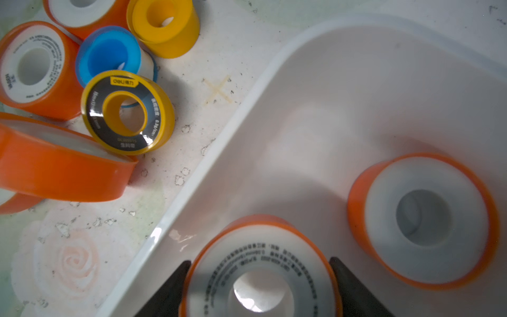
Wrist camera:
Question: To centre the orange roll at (81, 17) in the photo, should the orange roll at (81, 17) be slid left or right, as seen from the camera?
Answer: right

Question: If this photo were turned upside down, would the orange-rimmed roll at (55, 164) show up to the left or right of the yellow roll at (171, 40)?
Answer: right

Question: Were the photo printed and hung upside down on a wall, which of the yellow roll at (171, 40) or the orange-rimmed roll at (55, 164) would be seen nearer the ceiling?
Answer: the orange-rimmed roll

Question: Suppose a radar at the camera lens pinged once. Would the echo off the orange roll at (81, 17) arrive before the echo off the orange-rimmed roll at (55, 164)?
Answer: no

Question: If this photo were rotated 90 degrees counterclockwise, would the orange-rimmed roll at (55, 164) be below or above the yellow roll at (171, 40)?
Answer: below

Question: If the camera's view of one object were obstructed by the other after lining them up, which would be doing the obstructing, the yellow roll at (171, 40) or the orange-rimmed roll at (55, 164)?
Answer: the orange-rimmed roll

